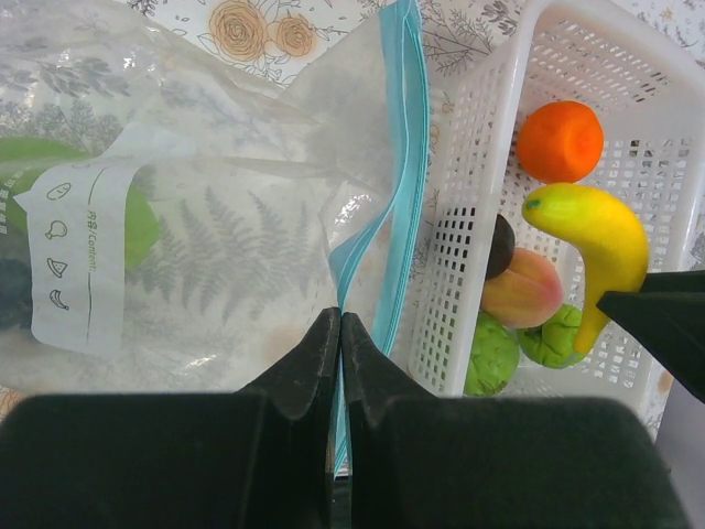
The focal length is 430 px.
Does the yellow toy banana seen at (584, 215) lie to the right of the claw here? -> yes
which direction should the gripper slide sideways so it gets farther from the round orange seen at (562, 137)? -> left
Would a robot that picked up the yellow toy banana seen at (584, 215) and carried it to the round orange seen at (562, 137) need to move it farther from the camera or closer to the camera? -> farther
